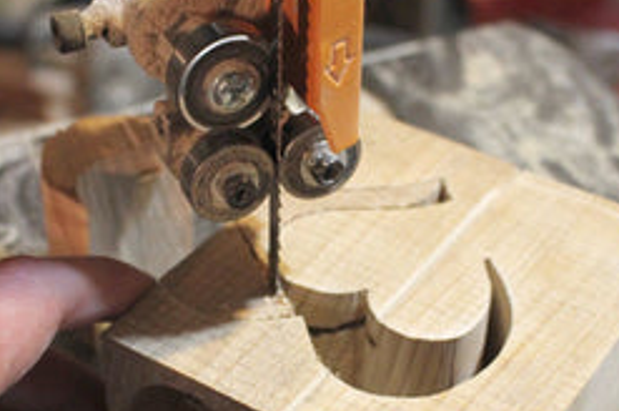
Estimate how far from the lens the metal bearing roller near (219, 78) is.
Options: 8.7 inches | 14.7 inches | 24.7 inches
14.7 inches
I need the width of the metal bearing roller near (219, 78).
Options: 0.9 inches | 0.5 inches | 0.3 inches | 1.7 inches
0.9 inches
